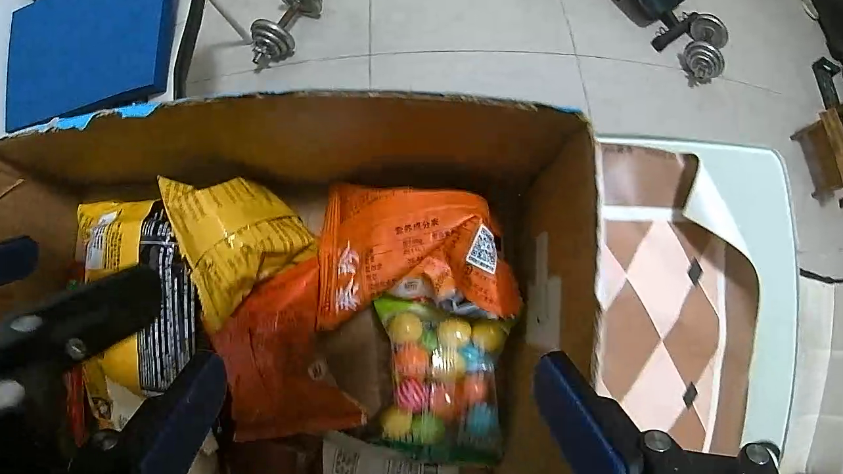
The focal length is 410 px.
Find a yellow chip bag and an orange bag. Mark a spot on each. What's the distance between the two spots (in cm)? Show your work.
Yellow chip bag: pixel (237, 233), depth: about 17.6 cm
Orange bag: pixel (383, 236), depth: about 17.1 cm
Offset in the image plane: about 6.6 cm
Depth offset = 17.6 - 17.1 = 0.5 cm
Straight-line distance = sqrt(offset in the image plane^2 + depth offset^2) = sqrt(6.6^2 + 0.5^2) = 6.6 cm
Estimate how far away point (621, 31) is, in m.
0.967
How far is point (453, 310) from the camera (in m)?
0.179
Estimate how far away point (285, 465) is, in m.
0.200
